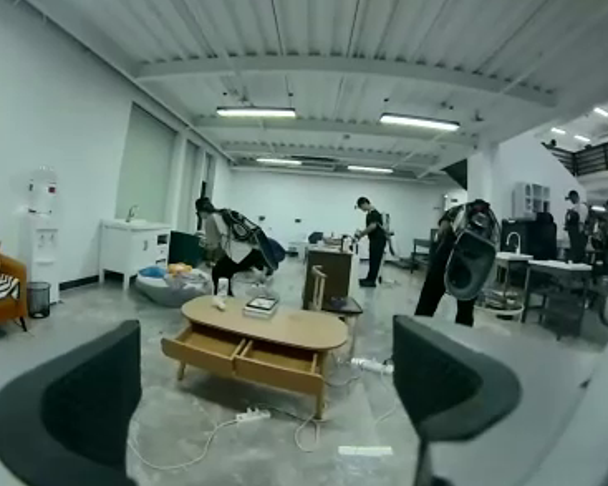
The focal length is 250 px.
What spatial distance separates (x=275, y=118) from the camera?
4.17 meters

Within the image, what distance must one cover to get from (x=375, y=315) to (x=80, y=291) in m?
3.49

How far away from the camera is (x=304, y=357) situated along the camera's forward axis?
1302 mm

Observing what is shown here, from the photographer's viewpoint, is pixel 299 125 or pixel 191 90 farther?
pixel 299 125

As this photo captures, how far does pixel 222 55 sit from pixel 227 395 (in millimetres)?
3043

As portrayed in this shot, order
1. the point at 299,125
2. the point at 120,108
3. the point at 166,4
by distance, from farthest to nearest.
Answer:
1. the point at 299,125
2. the point at 120,108
3. the point at 166,4

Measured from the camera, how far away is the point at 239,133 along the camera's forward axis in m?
4.57

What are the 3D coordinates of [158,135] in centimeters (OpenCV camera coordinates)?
(-252.4, -183.0, 363.4)

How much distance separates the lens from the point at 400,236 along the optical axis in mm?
5758

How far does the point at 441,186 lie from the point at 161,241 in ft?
19.76

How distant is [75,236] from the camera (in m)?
2.17

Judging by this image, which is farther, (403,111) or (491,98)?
(403,111)

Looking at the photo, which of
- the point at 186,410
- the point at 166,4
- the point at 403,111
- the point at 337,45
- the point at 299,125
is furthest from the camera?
the point at 299,125

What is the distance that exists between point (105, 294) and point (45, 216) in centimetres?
111.4

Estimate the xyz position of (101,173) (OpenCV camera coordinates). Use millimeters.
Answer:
(-2476, -787, 2413)

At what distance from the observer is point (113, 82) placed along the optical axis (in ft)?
7.21

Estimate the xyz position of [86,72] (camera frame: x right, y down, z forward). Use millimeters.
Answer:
(-2415, -1850, 1769)

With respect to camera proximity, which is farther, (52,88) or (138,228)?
(138,228)

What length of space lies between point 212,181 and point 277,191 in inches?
56.23

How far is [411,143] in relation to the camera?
15.546 ft

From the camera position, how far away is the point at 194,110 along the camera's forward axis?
12.647 ft

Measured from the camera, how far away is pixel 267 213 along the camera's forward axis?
5357mm

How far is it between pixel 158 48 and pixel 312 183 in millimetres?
3883
